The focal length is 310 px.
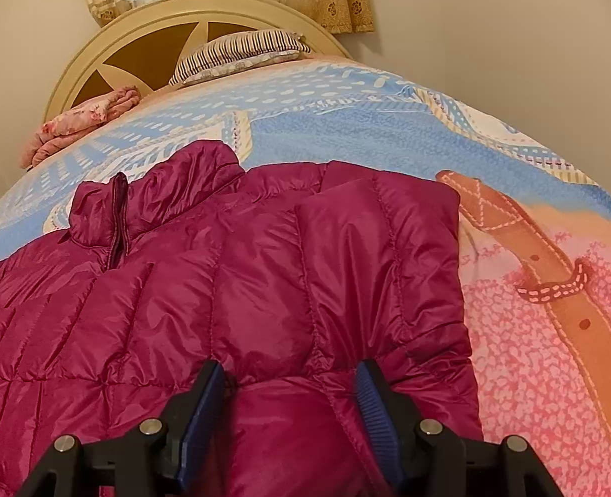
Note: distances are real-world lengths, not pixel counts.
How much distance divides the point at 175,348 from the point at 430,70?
1749 mm

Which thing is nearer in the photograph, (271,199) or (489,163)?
(271,199)

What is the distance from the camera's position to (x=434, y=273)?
4.64 inches

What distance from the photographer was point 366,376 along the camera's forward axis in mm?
94

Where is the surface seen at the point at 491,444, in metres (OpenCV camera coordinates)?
(0.052, 0.051, 0.060)

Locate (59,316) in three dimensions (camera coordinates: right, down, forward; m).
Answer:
(-0.151, 0.037, 0.140)

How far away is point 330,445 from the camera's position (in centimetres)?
8.5

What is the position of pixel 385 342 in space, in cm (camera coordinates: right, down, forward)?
(3.1, 3.5, 11.0)

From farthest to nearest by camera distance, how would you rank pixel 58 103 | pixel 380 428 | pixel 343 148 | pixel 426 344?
pixel 58 103
pixel 343 148
pixel 426 344
pixel 380 428

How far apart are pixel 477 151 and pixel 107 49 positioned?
1.706 metres

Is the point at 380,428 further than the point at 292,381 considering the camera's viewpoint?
No

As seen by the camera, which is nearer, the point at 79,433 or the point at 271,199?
the point at 79,433

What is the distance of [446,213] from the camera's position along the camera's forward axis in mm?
143

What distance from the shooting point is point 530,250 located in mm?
149

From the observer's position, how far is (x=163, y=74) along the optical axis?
1.262 meters

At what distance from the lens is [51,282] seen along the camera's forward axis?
0.181 meters

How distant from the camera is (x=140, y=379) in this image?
0.108 meters

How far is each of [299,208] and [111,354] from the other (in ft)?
0.386

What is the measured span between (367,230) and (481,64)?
5.118ft

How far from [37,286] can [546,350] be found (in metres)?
0.337

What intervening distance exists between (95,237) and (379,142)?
0.905 ft

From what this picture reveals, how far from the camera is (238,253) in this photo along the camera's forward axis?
149 mm

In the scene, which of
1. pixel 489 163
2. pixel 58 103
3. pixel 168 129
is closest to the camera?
pixel 489 163
